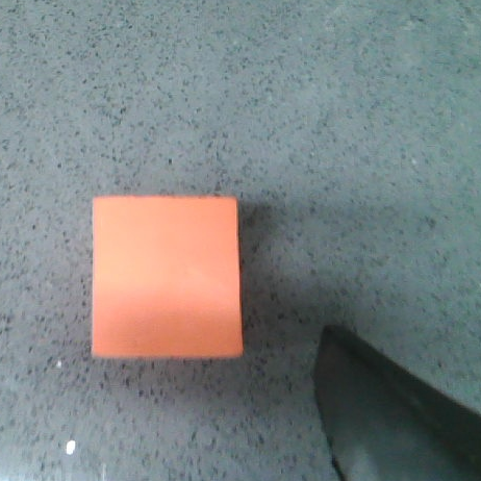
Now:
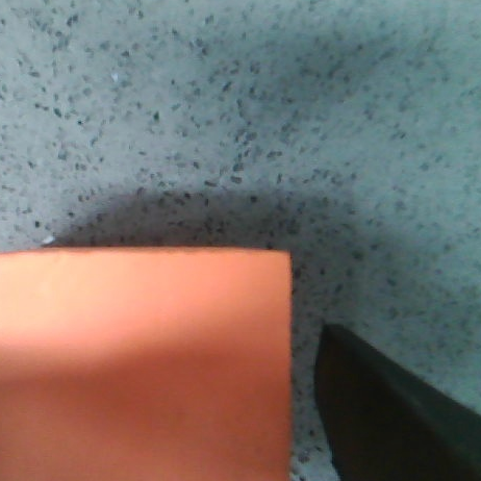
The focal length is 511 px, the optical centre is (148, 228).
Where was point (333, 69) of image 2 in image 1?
[270, 137]
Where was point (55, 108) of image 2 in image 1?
[112, 158]
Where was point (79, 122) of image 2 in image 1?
[126, 165]
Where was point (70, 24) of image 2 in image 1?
[121, 114]
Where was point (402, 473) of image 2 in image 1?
on the gripper
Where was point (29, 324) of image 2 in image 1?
[115, 228]
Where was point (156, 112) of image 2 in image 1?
[170, 160]
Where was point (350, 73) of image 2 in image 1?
[280, 139]
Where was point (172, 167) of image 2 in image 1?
[179, 189]
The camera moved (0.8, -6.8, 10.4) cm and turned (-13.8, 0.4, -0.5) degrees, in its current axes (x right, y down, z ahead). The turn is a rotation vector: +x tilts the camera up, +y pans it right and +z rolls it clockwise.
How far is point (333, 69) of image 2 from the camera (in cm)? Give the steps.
Same point in image 1: (270, 137)
Lens distortion: small
Corrected for the turn = (270, 137) rotated by (13.8, -0.4, 0.5) degrees = (277, 3)
Parallax in y = 3 - 69 = -66 px
Pixels from centre = 3 - 228 = -225 px
Depth = (focal length * move down - pixels from centre * move ahead) / parallax = (511 * (-6.8) - (-225) * 10.4) / (-66) = (-3474.8 - (-2340)) / (-66) = -1134.8 / (-66) = 17.2 cm
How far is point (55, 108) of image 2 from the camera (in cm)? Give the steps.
Same point in image 1: (112, 158)
Lens distortion: small
Corrected for the turn = (112, 158) rotated by (13.8, -0.4, 0.5) degrees = (107, 25)
Parallax in y = 25 - 108 = -83 px
Pixels from centre = 25 - 228 = -203 px
Depth = (focal length * move down - pixels from centre * move ahead) / parallax = (511 * (-6.8) - (-203) * 10.4) / (-83) = (-3474.8 - (-2111.2)) / (-83) = -1363.6 / (-83) = 16.4 cm
